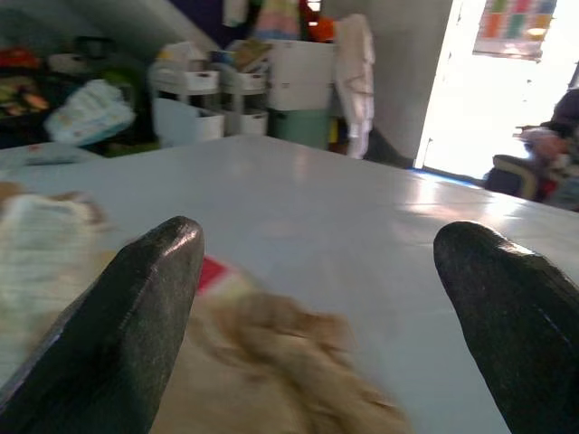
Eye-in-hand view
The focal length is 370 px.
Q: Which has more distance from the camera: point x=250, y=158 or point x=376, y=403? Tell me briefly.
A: Point x=250, y=158 is further.
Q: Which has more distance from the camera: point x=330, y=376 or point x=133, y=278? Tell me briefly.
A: Point x=330, y=376 is further.
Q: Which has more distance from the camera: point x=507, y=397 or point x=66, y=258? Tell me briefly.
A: Point x=66, y=258 is further.
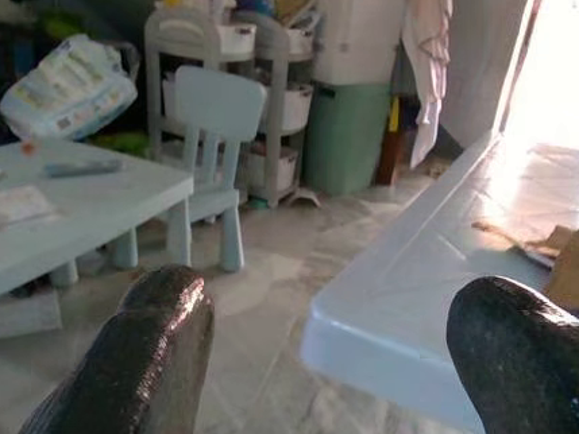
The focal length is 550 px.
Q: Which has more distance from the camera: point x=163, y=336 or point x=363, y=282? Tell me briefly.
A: Point x=363, y=282 is further.
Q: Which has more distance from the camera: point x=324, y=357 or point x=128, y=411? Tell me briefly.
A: Point x=324, y=357 is further.
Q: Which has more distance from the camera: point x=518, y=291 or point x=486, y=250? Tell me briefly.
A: Point x=486, y=250 is further.
